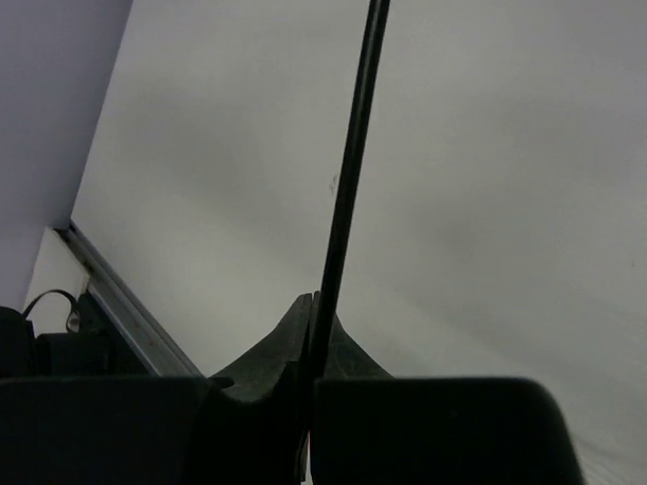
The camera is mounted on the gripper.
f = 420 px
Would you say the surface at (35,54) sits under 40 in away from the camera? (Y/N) Y.
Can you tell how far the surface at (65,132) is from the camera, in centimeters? About 59.6 cm from the camera.
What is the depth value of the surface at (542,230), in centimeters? Its depth is about 19.1 cm.
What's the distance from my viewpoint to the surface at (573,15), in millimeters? 194 mm or so.
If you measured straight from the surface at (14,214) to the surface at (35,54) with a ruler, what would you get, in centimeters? Approximately 22.0 cm.
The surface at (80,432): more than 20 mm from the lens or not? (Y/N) Y.
